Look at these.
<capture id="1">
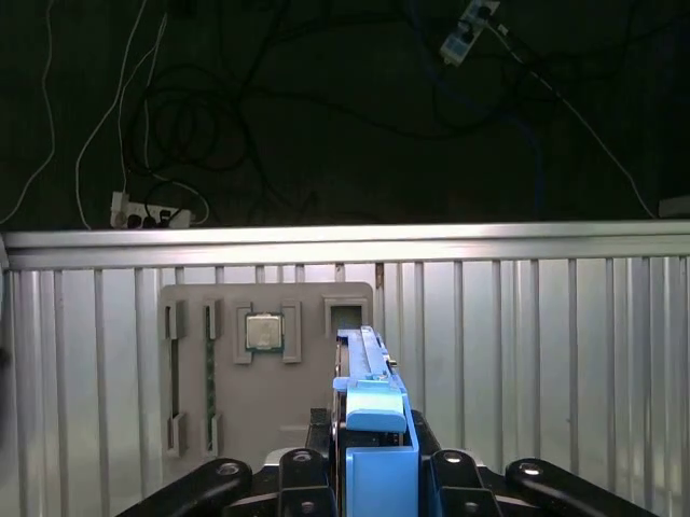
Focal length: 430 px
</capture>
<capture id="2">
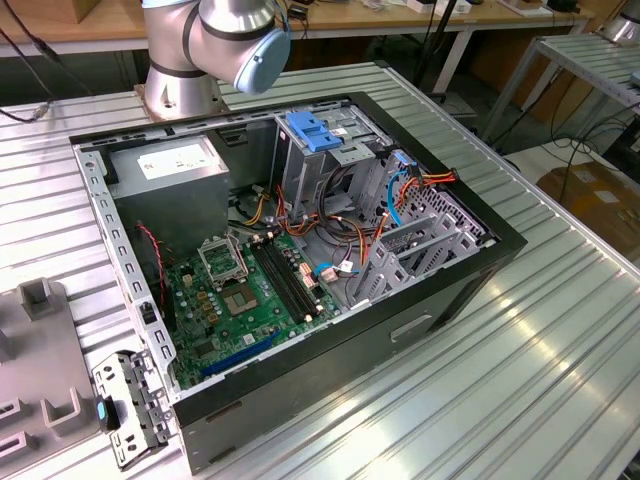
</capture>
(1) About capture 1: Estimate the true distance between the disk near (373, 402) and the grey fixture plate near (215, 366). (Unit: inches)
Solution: About 12.6 inches
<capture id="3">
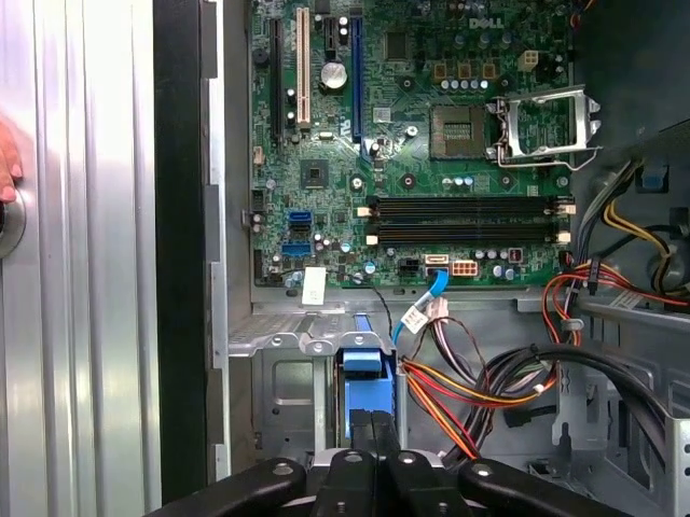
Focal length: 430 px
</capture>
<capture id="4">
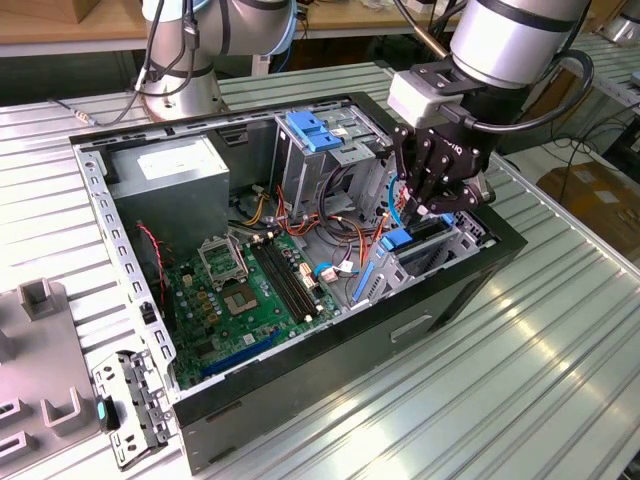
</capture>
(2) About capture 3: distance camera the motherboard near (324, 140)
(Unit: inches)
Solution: About 12.8 inches
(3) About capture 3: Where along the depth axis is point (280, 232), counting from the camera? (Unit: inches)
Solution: About 12.8 inches
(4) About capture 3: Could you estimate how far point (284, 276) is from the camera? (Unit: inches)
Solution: About 12.8 inches
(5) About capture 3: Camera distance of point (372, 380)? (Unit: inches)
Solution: About 7.4 inches
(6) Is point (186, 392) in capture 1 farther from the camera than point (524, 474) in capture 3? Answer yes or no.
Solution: Yes
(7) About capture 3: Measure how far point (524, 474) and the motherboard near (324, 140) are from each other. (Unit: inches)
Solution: About 10.7 inches
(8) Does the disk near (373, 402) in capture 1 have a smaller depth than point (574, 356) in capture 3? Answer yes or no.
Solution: Yes
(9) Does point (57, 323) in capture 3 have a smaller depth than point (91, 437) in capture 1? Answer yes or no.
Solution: Yes
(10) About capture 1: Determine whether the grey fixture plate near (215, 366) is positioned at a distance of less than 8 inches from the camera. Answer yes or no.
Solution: No
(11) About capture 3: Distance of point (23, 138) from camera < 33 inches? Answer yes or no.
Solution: Yes
